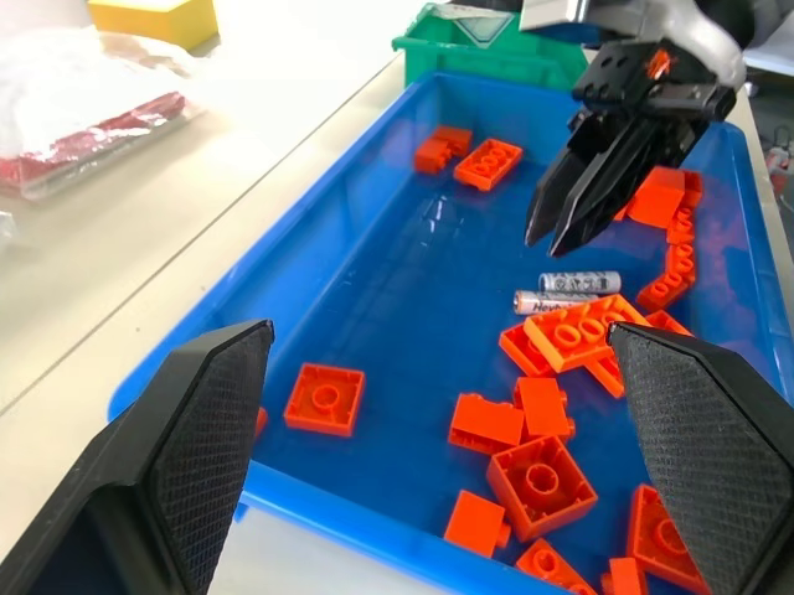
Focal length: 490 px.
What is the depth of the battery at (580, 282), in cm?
27.8
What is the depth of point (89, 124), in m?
0.364
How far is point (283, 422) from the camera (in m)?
0.215
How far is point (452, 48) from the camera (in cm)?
37.0
